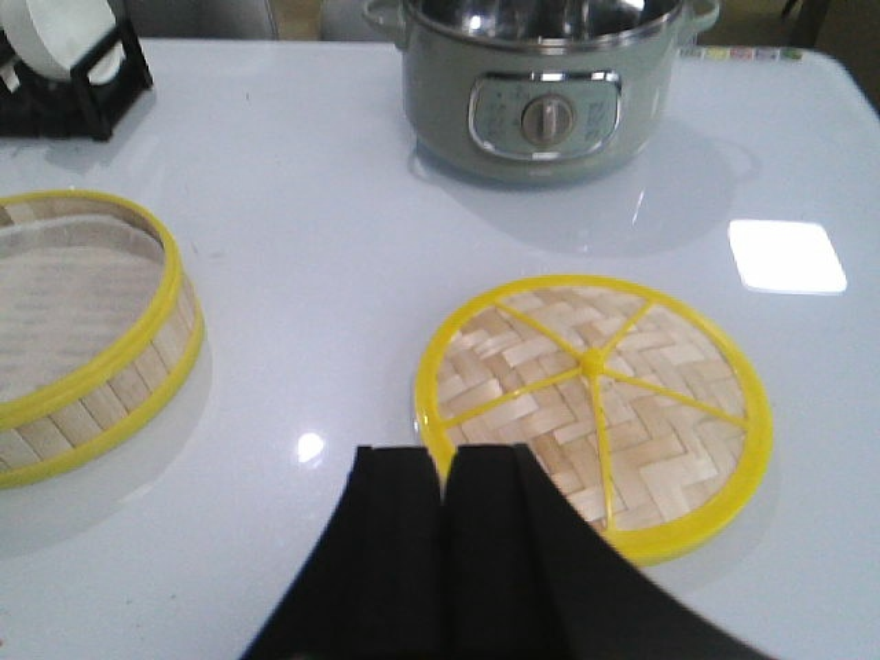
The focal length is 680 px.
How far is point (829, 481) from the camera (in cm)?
40.8
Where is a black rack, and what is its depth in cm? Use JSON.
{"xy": [44, 109], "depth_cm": 67.4}
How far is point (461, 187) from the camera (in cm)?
61.3
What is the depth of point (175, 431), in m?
0.44
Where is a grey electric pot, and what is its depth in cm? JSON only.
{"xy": [527, 90], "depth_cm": 51.9}
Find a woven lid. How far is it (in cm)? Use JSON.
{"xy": [634, 399], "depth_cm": 40.7}
